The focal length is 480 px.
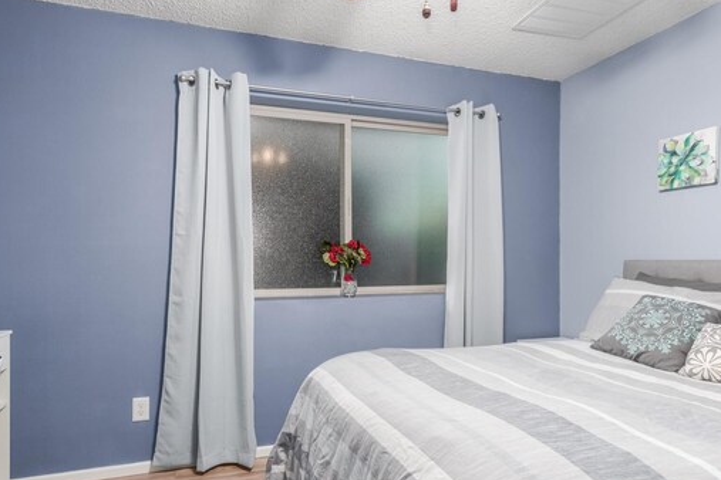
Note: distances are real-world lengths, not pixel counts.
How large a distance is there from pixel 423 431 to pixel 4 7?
2.83 m

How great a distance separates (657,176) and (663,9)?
89cm

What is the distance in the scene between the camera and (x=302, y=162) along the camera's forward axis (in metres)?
3.19

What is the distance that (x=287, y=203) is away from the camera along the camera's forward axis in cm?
314

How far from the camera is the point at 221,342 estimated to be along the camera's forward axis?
2657 millimetres

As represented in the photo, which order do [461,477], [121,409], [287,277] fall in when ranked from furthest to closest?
[287,277] > [121,409] > [461,477]

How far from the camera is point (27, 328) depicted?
7.83 feet

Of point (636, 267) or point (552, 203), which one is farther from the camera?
point (552, 203)

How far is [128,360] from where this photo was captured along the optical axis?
257 centimetres

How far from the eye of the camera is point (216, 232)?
2664 mm

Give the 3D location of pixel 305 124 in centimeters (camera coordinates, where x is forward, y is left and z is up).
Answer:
(319, 37, 77)

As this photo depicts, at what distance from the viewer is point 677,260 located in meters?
2.70

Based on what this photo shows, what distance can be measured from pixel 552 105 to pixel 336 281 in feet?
6.82

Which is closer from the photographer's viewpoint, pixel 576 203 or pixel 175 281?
pixel 175 281

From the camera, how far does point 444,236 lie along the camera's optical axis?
355cm

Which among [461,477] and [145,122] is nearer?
[461,477]

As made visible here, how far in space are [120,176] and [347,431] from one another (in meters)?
1.93

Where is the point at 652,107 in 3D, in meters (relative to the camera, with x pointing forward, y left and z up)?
(2.90, -1.72, 0.78)

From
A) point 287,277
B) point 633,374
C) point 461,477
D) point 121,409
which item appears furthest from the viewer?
point 287,277

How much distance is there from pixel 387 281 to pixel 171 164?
1610mm

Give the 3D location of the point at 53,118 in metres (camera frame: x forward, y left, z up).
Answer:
(2.48, 1.61, 0.63)

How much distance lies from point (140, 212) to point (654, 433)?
250 cm

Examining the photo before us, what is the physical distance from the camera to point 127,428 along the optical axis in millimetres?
2552
